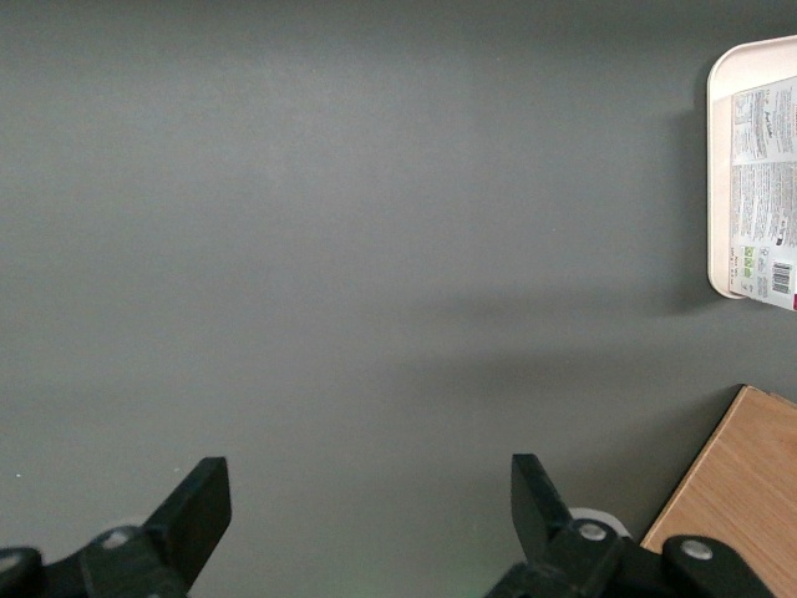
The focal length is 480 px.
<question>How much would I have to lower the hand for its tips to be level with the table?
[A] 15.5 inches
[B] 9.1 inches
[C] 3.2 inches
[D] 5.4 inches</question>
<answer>[A] 15.5 inches</answer>
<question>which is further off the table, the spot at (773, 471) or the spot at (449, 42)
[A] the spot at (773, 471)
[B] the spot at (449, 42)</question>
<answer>[A] the spot at (773, 471)</answer>
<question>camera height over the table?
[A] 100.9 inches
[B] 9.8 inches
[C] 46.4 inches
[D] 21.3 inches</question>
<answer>[D] 21.3 inches</answer>
